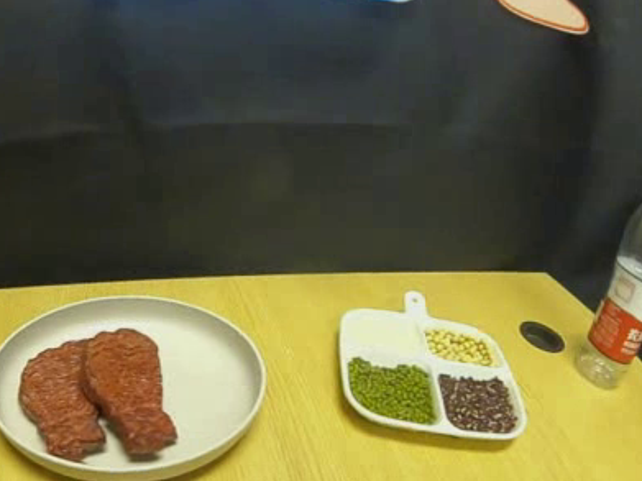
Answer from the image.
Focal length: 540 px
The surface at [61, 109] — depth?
roughly 47.6 cm
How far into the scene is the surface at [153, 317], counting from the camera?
roughly 44.8 cm
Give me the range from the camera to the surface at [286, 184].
roughly 59.2 cm
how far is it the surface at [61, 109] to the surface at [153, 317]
roughly 25.6 cm
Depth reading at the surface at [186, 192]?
roughly 55.6 cm
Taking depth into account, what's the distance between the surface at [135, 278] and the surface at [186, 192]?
roughly 12.6 cm
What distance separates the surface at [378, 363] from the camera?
roughly 44.9 cm
